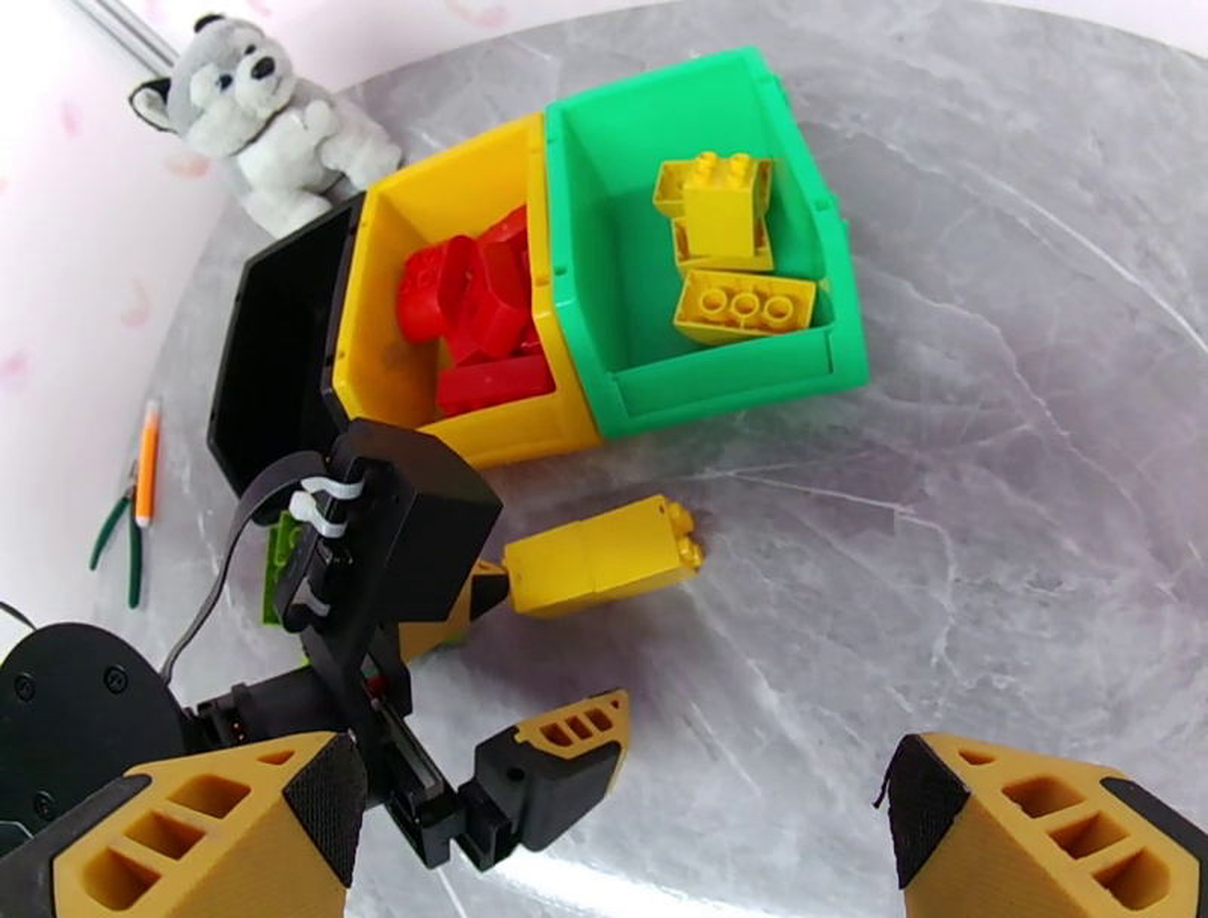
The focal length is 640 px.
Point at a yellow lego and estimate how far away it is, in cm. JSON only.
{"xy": [634, 550], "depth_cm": 26.4}
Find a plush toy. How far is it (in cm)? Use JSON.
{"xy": [283, 138], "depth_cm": 38.7}
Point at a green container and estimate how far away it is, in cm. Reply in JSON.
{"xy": [648, 378], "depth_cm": 26.8}
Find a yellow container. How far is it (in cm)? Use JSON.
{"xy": [467, 186], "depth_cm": 34.1}
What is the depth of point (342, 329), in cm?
30.2
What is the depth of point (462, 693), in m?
0.304
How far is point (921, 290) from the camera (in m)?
0.284
